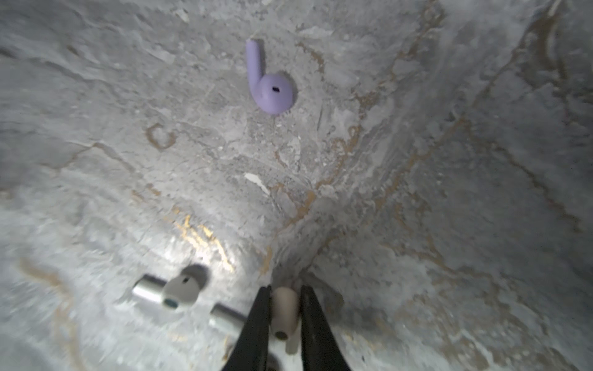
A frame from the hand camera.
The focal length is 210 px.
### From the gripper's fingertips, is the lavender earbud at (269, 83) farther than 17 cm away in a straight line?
no

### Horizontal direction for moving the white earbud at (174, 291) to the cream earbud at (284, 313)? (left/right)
right

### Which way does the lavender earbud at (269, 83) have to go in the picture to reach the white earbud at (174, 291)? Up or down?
down

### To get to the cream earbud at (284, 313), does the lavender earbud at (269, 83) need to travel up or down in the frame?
down

